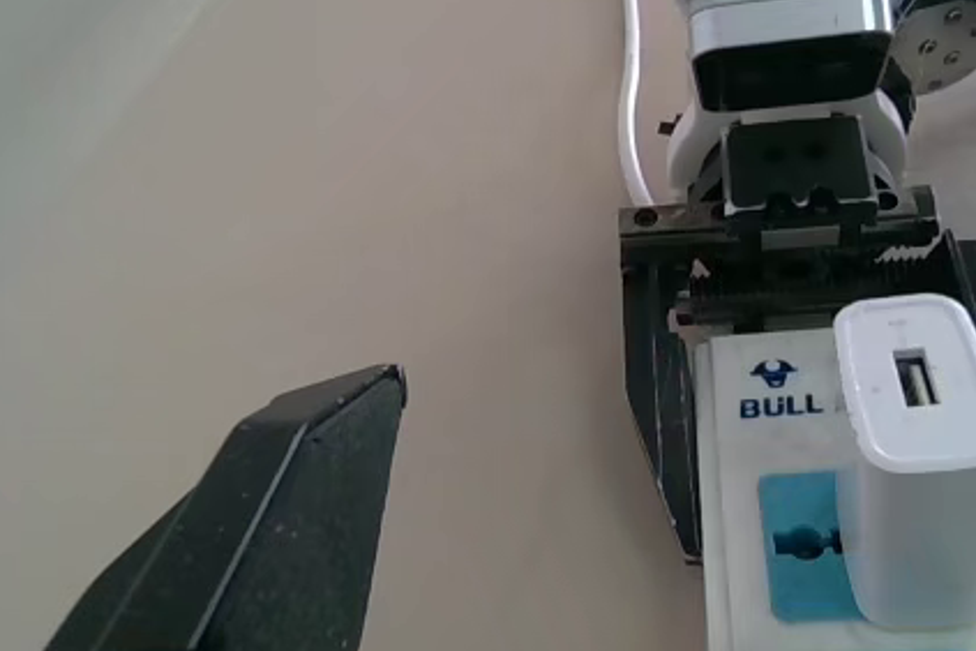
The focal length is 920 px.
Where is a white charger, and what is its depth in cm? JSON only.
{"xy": [919, 453], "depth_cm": 14.5}
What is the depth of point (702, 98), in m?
0.22
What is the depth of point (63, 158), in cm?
42.6
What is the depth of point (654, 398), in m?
0.22
